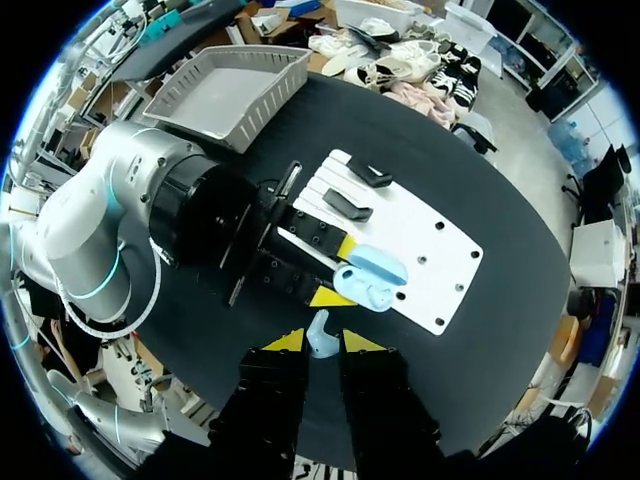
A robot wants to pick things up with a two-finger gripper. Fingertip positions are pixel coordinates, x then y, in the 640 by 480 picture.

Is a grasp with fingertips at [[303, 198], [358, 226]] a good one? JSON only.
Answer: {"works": false, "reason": "finger_hits_object"}

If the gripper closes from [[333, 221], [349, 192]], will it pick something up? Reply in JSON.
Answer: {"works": true}

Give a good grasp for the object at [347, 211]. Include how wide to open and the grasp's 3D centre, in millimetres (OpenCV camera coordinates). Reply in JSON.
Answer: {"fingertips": [[338, 222], [353, 198]], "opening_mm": 41, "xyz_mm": [30, -57, 288]}

